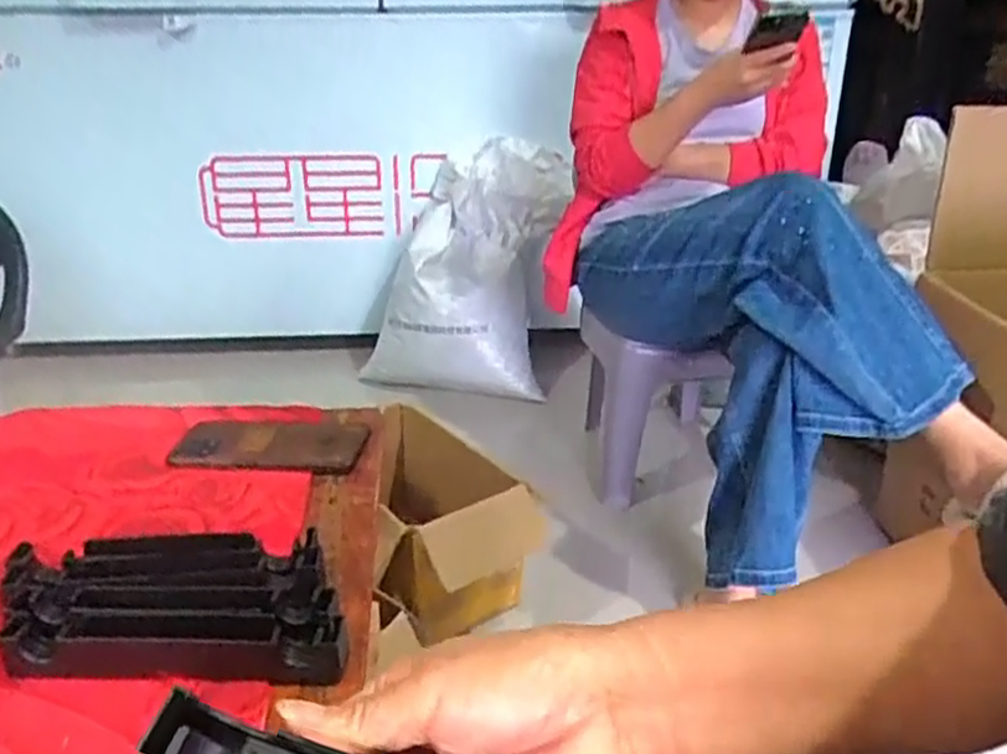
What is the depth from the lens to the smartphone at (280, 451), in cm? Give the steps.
Opposite edges: (177, 441), (363, 450)
Real size parallel to the image plane ≈ 16.3 cm
Size in pixels = √((363 − 177)² + (450 − 441)²) = 186 px
Focal length ≈ 830 px
Distance = focal length × real size / size in pixels = 830 × 16.3 / 186 = 72.7 cm
